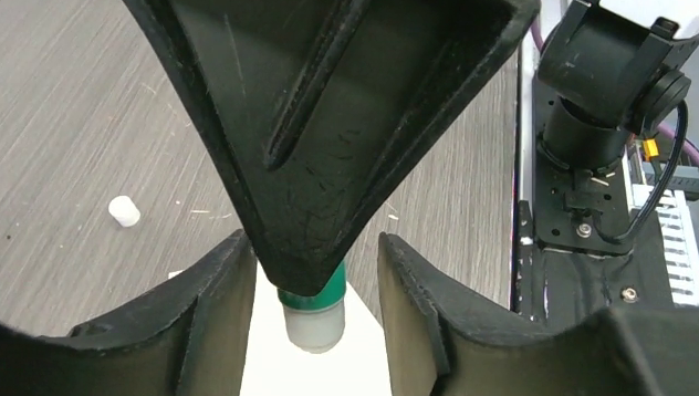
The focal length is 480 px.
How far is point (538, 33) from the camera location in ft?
1.558

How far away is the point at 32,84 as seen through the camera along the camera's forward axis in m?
0.531

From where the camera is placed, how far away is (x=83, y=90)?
1.702 feet

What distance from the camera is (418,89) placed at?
0.278 ft

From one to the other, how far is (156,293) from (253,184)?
30 millimetres

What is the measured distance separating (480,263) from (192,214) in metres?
0.247

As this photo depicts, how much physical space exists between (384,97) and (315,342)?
0.242 ft

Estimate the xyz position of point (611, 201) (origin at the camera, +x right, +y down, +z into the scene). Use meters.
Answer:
(0.209, 0.003, 0.392)

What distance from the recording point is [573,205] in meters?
0.389

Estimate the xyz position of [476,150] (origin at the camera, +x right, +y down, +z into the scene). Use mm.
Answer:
(114, -43, 439)

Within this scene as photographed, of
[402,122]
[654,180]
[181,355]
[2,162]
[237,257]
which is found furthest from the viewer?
[2,162]

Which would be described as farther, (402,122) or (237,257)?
(237,257)

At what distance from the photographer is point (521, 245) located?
0.383m

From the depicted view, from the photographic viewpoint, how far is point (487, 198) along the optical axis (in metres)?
0.410

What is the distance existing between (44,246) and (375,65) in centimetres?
43.2

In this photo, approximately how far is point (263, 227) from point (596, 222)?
13.78 inches

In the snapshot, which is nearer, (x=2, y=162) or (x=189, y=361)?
(x=189, y=361)

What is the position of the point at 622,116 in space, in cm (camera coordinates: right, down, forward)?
(17.7, -5.3, 31.8)

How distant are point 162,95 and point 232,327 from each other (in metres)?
0.461

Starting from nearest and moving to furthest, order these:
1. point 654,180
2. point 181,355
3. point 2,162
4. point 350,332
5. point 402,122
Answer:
point 181,355 < point 402,122 < point 350,332 < point 654,180 < point 2,162

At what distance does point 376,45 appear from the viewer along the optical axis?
3.17 inches

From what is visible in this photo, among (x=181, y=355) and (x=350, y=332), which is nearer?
(x=181, y=355)

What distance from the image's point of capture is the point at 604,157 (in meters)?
0.387
